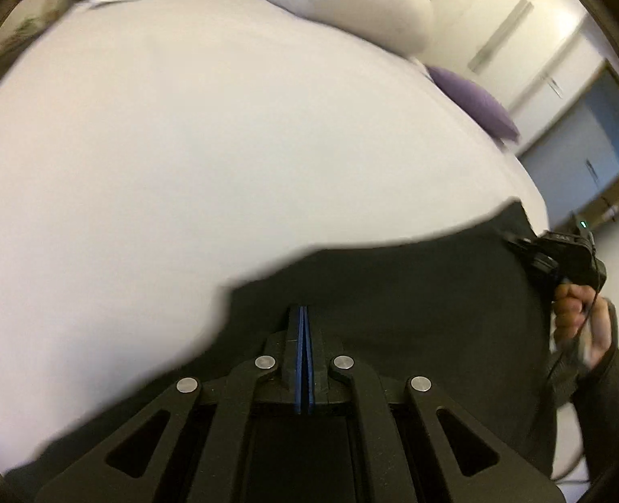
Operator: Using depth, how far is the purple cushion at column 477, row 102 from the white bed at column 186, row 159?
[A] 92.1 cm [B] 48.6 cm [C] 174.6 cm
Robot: A
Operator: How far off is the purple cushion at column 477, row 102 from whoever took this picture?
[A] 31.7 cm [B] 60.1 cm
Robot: B
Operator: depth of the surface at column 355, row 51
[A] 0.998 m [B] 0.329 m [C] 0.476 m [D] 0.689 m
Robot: C
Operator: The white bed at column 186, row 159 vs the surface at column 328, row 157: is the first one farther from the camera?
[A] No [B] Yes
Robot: A
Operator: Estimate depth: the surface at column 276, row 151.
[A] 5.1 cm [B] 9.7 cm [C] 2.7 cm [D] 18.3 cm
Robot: D
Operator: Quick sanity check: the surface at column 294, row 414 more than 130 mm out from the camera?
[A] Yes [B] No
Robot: B
